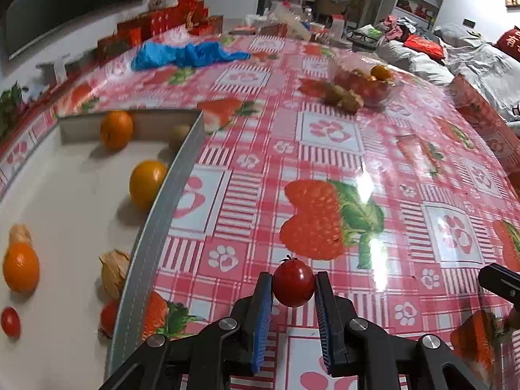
From this photo, how wide is the red cherry tomato seen at (293,288)? Answer in cm.
2 centimeters
Which is the closer of the two, the physalis seen at (114,272) or the white tray seen at (165,205)?
the physalis
